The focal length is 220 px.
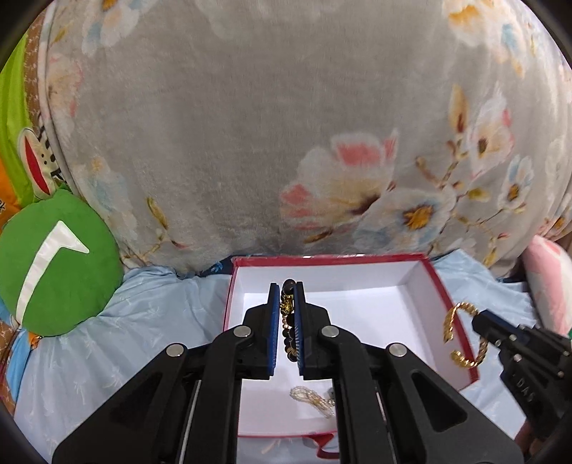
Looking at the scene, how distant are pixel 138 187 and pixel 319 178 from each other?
0.971 ft

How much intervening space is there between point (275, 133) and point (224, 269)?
0.873 feet

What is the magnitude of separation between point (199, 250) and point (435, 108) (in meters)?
0.477

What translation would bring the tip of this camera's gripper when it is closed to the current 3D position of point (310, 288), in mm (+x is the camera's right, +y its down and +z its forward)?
(43, 65, 241)

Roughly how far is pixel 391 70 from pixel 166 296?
513mm

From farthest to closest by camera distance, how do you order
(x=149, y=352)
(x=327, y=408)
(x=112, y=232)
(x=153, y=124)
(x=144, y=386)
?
(x=112, y=232) > (x=149, y=352) > (x=153, y=124) > (x=327, y=408) > (x=144, y=386)

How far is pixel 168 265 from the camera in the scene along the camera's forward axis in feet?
1.417

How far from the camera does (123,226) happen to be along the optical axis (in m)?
0.362

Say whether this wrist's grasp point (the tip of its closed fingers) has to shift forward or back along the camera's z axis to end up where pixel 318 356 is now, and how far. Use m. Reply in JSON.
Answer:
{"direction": "back", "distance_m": 0.065}

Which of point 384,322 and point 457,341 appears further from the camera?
point 384,322

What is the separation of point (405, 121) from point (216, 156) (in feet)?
0.887

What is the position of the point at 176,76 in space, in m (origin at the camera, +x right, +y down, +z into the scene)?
(-0.138, -0.197, 0.202)

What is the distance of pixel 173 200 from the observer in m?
0.326

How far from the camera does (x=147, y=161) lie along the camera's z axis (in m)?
0.276

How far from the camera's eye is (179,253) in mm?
407

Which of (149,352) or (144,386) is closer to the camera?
(144,386)

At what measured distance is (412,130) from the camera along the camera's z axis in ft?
0.838

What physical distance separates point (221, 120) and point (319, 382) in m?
0.377

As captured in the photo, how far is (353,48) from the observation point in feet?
0.604

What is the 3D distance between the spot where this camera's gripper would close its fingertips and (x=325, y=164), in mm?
215

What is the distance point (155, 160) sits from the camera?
0.278m

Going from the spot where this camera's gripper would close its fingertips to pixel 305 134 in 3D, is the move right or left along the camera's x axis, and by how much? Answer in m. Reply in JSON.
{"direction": "right", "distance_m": 0.026}

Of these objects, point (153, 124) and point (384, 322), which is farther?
point (384, 322)

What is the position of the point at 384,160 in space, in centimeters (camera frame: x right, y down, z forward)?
(14.5, -10.4, 29.0)

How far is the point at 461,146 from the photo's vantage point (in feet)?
0.853

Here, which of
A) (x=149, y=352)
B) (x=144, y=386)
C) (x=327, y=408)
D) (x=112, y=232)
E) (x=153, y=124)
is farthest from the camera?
(x=112, y=232)

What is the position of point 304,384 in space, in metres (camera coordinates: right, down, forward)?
(0.025, 0.212, 0.252)
